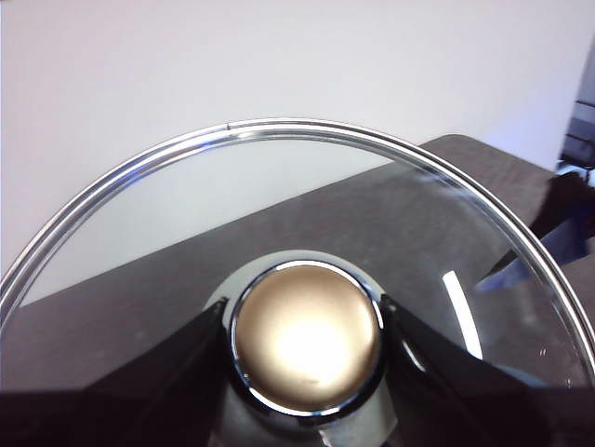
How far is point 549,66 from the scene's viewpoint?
3.914ft

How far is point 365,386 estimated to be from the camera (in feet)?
0.312

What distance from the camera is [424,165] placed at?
209 millimetres

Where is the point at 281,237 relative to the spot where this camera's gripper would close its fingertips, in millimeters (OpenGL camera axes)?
(-48, -2, -735)

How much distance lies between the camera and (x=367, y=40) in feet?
2.812

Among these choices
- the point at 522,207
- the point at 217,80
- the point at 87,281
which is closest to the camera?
the point at 217,80

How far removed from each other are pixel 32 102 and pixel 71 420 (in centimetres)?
70.7

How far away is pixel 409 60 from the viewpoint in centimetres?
93.9

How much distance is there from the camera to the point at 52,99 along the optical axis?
0.632 metres

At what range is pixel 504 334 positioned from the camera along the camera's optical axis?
1.839ft

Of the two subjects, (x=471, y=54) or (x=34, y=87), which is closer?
(x=34, y=87)

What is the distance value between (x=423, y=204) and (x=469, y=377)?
2.692ft

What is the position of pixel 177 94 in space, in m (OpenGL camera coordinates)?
(-0.216, 0.220, -0.720)

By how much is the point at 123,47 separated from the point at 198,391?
677 millimetres

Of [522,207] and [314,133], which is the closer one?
[314,133]

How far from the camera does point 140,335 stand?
0.695 m

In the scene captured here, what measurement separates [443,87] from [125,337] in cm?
88.5

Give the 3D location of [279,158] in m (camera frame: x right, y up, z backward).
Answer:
(-0.053, 0.138, -0.888)

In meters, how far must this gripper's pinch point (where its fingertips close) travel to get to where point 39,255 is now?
0.099

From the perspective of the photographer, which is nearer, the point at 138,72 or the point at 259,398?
the point at 259,398

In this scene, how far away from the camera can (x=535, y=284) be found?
0.181 m

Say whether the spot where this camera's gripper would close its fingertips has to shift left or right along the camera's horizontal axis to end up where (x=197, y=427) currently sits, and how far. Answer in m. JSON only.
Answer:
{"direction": "left", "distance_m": 0.024}

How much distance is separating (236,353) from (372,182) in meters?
0.926

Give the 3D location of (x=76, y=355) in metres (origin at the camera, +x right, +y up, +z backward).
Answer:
(-0.361, -0.208, -0.673)

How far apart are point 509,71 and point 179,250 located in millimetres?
950

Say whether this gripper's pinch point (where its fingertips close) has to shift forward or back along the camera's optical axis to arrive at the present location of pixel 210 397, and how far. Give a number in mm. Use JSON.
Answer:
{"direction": "back", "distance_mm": 29}

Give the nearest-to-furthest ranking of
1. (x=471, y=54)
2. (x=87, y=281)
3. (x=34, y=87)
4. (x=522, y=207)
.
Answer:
1. (x=34, y=87)
2. (x=87, y=281)
3. (x=522, y=207)
4. (x=471, y=54)
